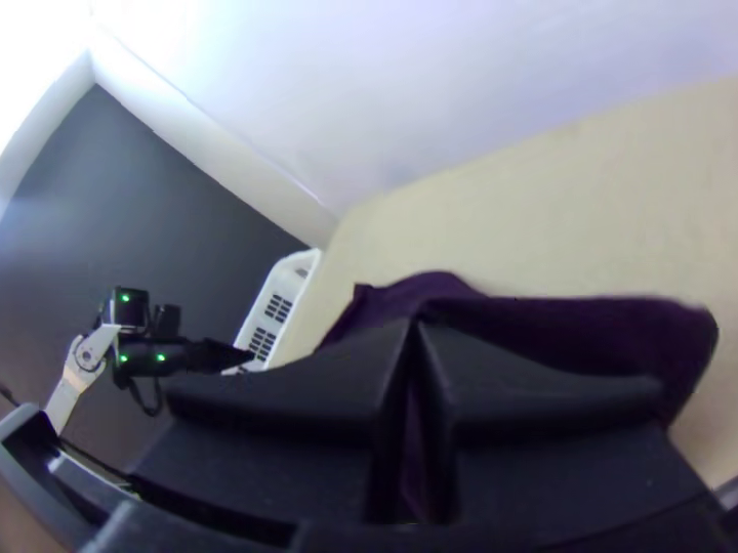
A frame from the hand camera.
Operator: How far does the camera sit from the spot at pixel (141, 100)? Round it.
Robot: From where the picture was taken, the spot at pixel (141, 100) is about 114 cm away.
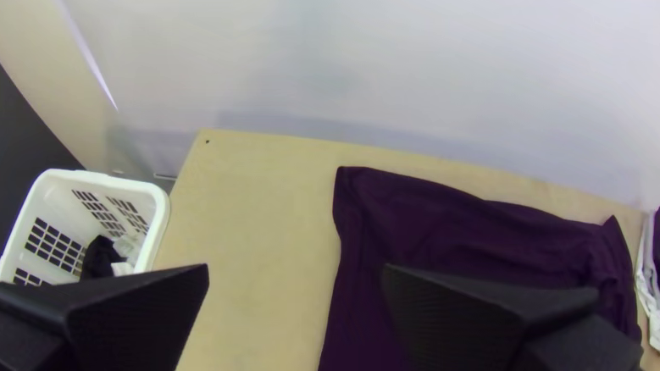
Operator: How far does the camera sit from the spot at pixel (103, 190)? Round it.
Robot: From where the picture was taken, the spot at pixel (103, 190) is about 39 cm away.
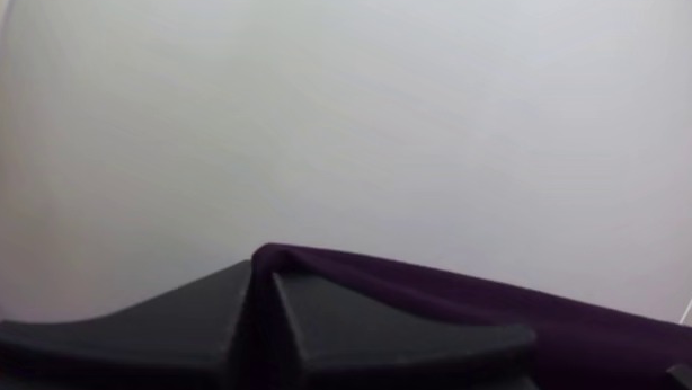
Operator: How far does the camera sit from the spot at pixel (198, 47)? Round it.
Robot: From where the picture was taken, the spot at pixel (198, 47) is about 55 cm away.
